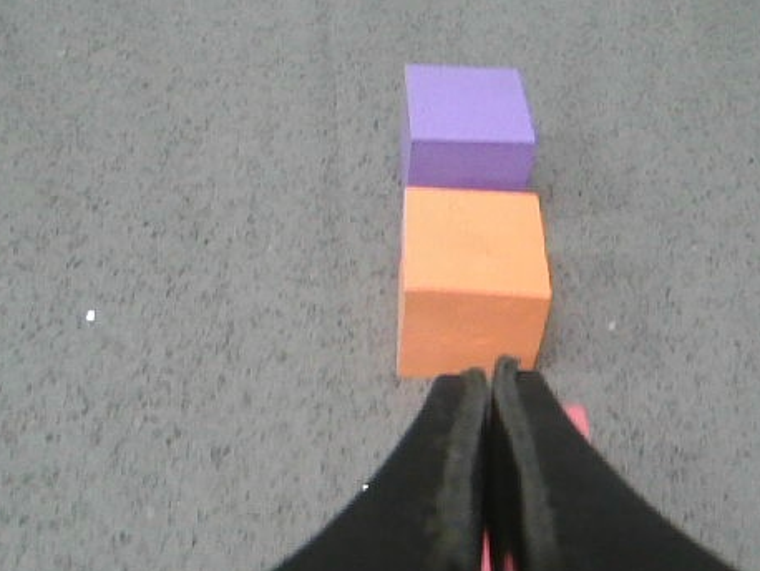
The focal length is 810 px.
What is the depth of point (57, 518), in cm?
30.3
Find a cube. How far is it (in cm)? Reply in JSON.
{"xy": [477, 291], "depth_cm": 32.1}
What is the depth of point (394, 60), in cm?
52.8
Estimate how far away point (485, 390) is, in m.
0.116
